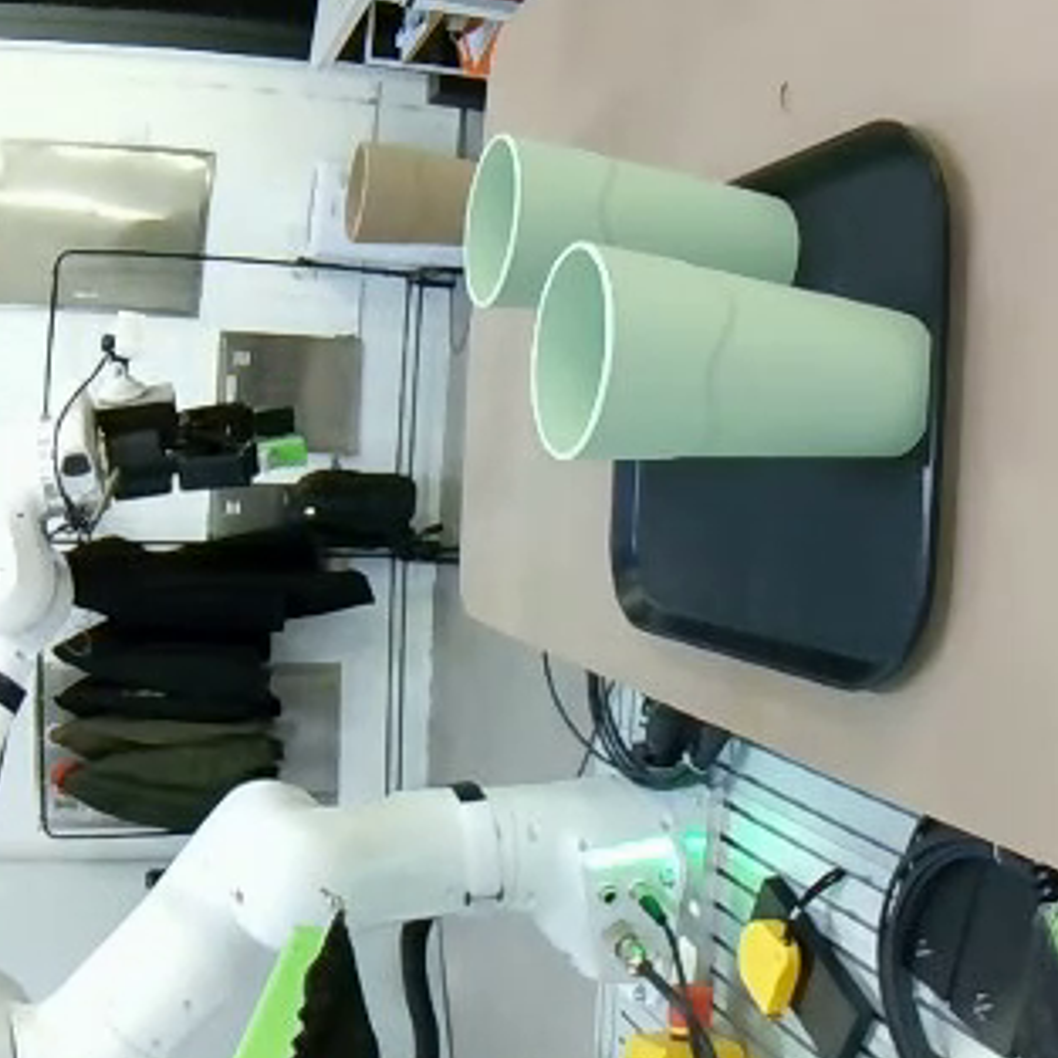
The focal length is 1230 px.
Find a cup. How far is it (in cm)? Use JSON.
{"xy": [542, 197], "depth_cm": 54.3}
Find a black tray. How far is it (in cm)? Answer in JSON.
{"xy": [782, 566], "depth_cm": 63.6}
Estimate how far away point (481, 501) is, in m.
1.131
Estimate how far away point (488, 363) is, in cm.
111.8
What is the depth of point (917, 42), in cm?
52.7
